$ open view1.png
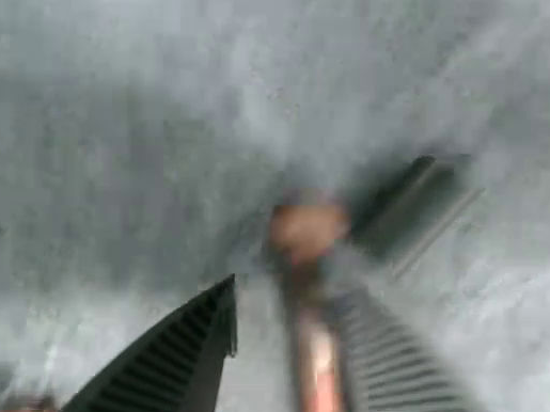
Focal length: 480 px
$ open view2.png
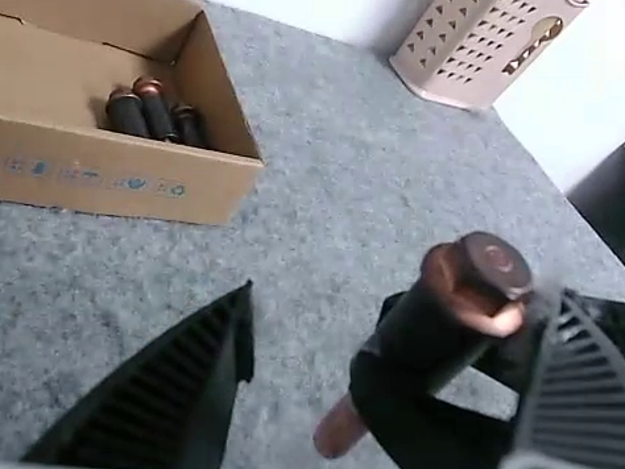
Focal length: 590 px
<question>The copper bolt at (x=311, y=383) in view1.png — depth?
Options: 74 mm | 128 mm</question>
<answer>128 mm</answer>
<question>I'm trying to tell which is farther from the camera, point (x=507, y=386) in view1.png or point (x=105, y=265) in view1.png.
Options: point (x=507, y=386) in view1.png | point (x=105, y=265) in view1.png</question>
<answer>point (x=507, y=386) in view1.png</answer>
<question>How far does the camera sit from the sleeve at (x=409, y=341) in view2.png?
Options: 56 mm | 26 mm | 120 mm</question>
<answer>120 mm</answer>
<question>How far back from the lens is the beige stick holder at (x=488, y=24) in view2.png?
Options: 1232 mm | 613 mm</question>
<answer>613 mm</answer>
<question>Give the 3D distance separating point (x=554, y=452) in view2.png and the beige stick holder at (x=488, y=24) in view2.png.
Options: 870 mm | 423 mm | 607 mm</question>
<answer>607 mm</answer>
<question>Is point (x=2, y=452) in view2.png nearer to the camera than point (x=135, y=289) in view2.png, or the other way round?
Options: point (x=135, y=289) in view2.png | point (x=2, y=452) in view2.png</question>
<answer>point (x=2, y=452) in view2.png</answer>
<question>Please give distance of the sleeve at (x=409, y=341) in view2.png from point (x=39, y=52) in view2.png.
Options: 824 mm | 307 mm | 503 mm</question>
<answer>307 mm</answer>
